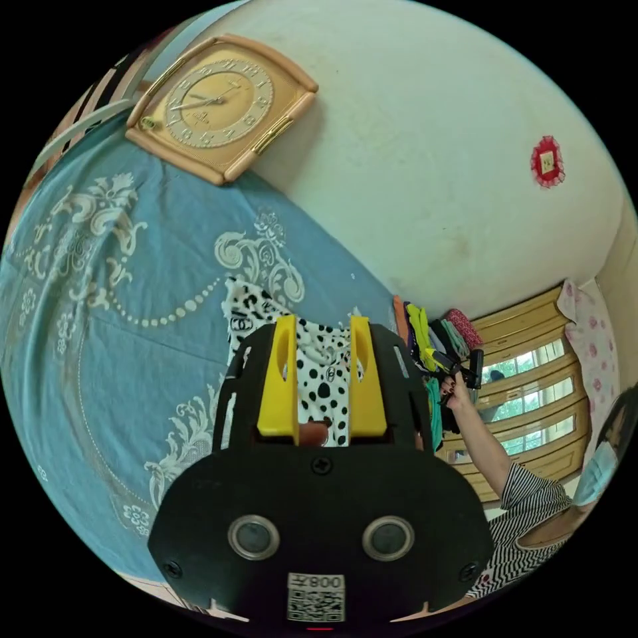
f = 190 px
How far does the surface at (258,405) lie from the point of view of this shot?
Answer: About 69 millimeters.
Which is at less depth: the surface at (186,389) or the surface at (400,205)?
Answer: The surface at (186,389).
Would you say the surface at (458,340) lies more than 2000 millimeters from where the camera is?
Answer: No.
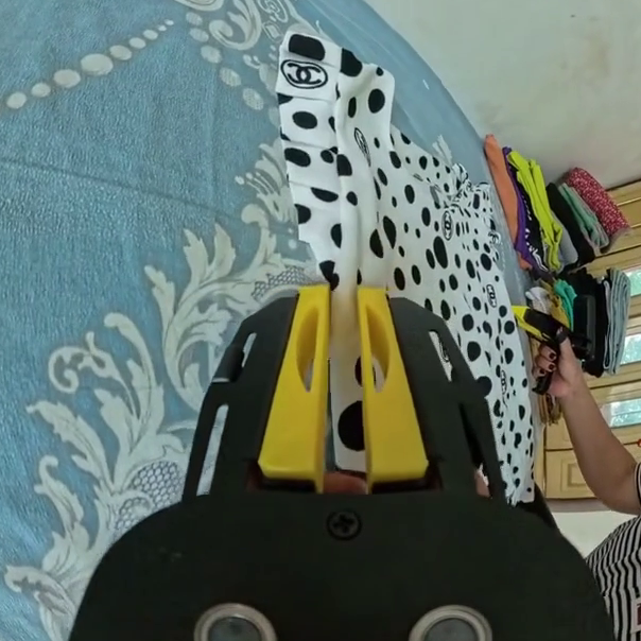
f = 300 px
How far does the surface at (150,393) lie from the point of view of this shot?
Answer: About 121 millimeters.
Which is at less depth: the surface at (217,188) or the surface at (390,467)?
Answer: The surface at (390,467).
Would you say the surface at (255,127) lies more than 74 millimeters from where the camera is?
Answer: Yes.
